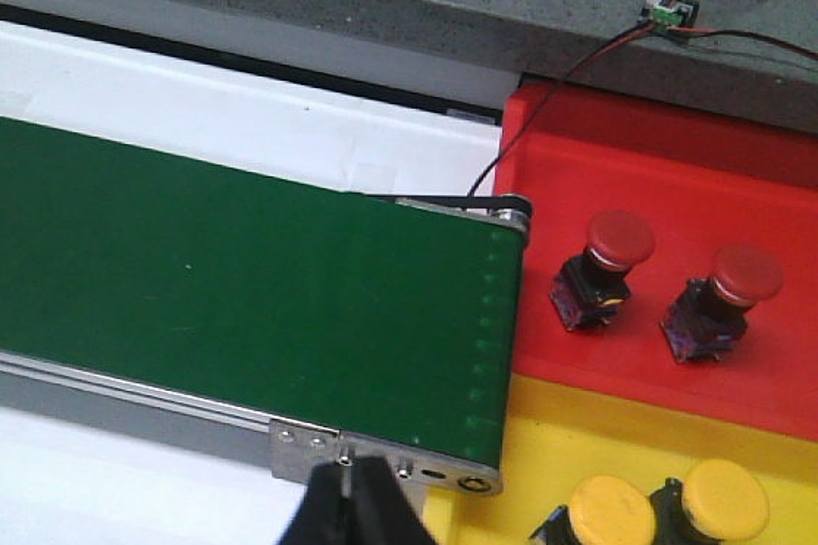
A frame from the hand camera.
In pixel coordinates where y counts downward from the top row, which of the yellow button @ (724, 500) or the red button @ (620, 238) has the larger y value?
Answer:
the yellow button
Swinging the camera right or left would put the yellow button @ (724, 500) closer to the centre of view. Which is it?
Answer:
right
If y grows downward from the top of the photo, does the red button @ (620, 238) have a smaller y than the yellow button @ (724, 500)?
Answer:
yes
